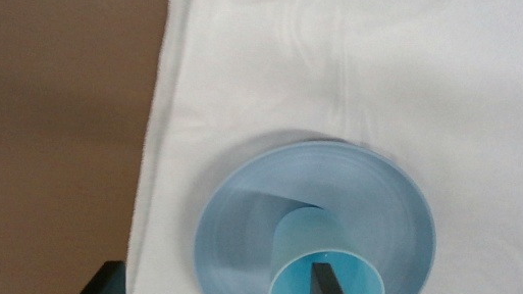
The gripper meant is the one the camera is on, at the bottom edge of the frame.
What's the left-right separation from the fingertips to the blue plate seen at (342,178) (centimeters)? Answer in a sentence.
The lateral shift required before the jaws line up with the blue plate seen at (342,178) is 9.1 centimetres to the right.
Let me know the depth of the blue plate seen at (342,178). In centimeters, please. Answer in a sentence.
The depth of the blue plate seen at (342,178) is 31.9 centimetres.
